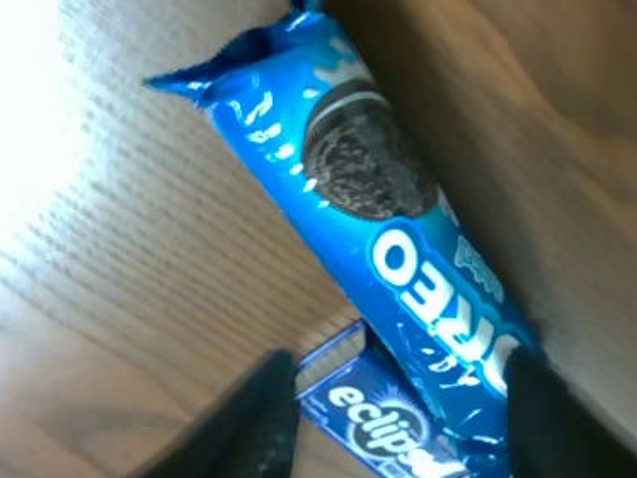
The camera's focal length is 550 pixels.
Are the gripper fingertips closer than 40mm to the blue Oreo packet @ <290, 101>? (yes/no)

No

